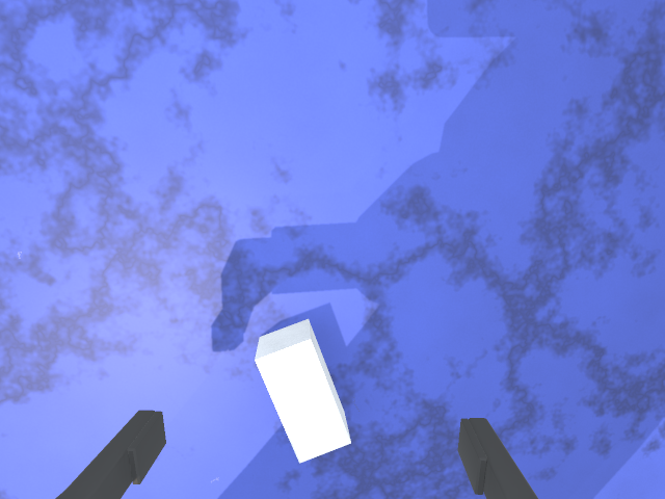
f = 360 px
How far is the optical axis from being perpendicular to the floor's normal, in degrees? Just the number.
78
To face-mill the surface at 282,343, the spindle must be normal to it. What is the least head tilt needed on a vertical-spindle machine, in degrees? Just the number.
90
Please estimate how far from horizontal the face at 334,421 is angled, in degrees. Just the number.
1
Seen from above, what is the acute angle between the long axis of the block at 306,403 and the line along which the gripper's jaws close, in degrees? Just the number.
71
